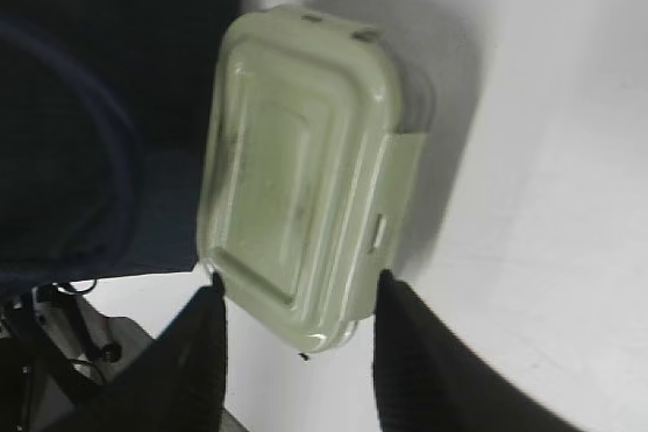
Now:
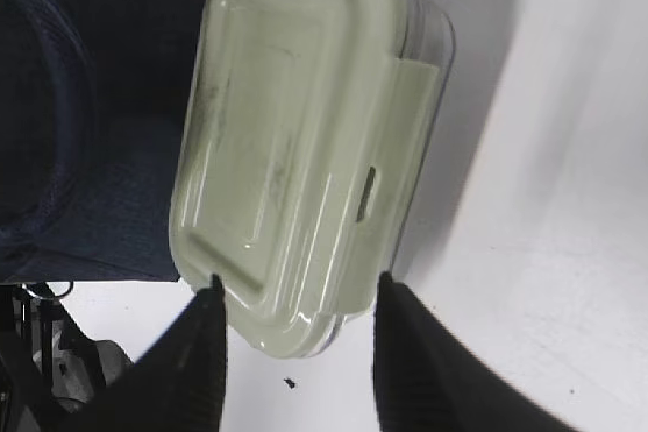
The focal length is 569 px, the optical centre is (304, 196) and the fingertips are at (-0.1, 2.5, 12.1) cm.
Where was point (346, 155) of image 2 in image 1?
[358, 205]
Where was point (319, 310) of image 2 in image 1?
[340, 319]
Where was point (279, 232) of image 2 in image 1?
[304, 260]
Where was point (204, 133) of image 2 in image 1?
[227, 171]
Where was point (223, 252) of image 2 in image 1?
[254, 269]
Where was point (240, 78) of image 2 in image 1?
[258, 131]
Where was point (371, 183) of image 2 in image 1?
[379, 225]
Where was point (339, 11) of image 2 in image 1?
[344, 91]
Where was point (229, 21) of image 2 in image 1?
[244, 84]
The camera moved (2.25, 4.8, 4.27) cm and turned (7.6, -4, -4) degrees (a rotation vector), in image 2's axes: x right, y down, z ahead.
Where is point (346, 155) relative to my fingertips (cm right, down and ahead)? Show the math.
Same point in image 1: (358, 205)
Lens distortion: small
Without the rotation = (358, 205) rotated by (-7.6, 4, 4) degrees = (396, 287)
Disparity in y = 287 - 155 = 132 px
Pixels from centre = 287 - 196 = 91 px
Depth = (focal length × move down - pixels from centre × move ahead) / disparity = (569 × 4.8 - 91 × 4.27) / 132 = (2731.2 - 388.57) / 132 = 2342.63 / 132 = 17.7 cm
Right of the camera = (x - centre x) × depth / focal length = (346 - 304) × 17.7 / 569 = 1.3 cm
Down from the camera = (y - centre y) × depth / focal length = (155 - 196) × 17.7 / 569 = -1.3 cm
Offset = (right, down, depth) - fingertips = (1.3, -1.3, 17.7) - (-0.1, 2.5, 12.1) = (1.4, -3.8, 5.6) cm
Between the fingers? no
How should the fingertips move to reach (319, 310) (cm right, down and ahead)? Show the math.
Same point in image 1: (340, 319)
Lens distortion: small
Without the rotation = (340, 319) rotated by (-7.6, 4, 4) degrees = (371, 406)
Disparity in y = 406 - 310 = 96 px
Pixels from centre = 406 - 196 = 210 px
Depth = (focal length × move down - pixels from centre × move ahead) / disparity = (569 × 4.8 - 210 × 4.27) / 96 = (2731.2 - 896.7) / 96 = 1834.5 / 96 = 19.1 cm
Right of the camera = (x - centre x) × depth / focal length = (319 - 304) × 19.1 / 569 = 0.5 cm
Down from the camera = (y - centre y) × depth / focal length = (310 - 196) × 19.1 / 569 = 3.8 cm
Offset = (right, down, depth) - fingertips = (0.5, 3.8, 19.1) - (-0.1, 2.5, 12.1) = (0.6, 1.3, 7.0) cm
Between the fingers? no
